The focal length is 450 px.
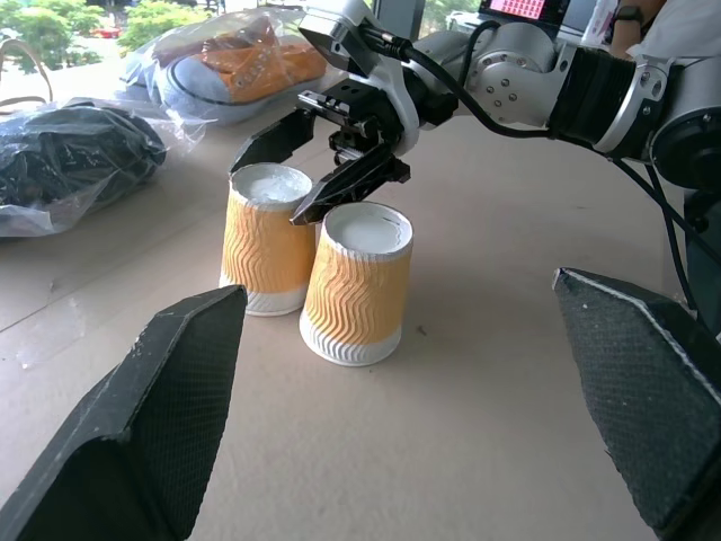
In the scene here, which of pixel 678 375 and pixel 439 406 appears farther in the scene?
pixel 439 406

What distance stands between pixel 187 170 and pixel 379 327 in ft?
0.940

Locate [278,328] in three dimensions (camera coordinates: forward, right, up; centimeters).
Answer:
(29.6, -5.5, -3.7)

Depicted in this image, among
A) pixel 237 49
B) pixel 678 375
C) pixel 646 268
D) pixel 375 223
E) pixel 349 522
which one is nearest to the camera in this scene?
pixel 678 375

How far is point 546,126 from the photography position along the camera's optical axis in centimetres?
31.2

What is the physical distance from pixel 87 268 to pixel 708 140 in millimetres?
414

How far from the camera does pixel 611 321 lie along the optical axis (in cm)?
7.7

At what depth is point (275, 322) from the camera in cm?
29.9

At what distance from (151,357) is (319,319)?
7.99 inches

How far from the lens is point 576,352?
93 mm

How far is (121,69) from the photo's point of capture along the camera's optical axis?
49.5 cm

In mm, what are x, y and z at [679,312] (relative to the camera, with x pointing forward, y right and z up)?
(69, 50, -6)

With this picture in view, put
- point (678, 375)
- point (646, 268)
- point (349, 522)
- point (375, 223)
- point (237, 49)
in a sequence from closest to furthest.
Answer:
point (678, 375), point (349, 522), point (375, 223), point (646, 268), point (237, 49)

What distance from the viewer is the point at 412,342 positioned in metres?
0.303

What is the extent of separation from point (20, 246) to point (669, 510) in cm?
39.5

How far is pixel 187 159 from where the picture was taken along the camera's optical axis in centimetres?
45.7

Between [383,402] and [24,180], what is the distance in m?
0.288

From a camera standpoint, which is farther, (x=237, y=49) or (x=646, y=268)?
(x=237, y=49)

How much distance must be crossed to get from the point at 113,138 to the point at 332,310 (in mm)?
251

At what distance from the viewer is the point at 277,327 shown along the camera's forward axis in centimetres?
29.7

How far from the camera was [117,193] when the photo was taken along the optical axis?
37.4 centimetres

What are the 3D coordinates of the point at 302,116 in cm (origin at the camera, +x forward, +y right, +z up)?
(31.5, -4.2, 11.2)
